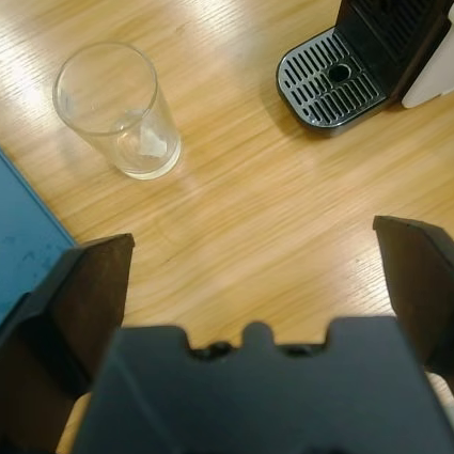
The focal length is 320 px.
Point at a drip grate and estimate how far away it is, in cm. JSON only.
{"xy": [328, 82], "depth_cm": 26.9}
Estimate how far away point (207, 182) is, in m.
0.286
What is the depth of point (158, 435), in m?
0.042
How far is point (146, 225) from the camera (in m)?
0.281
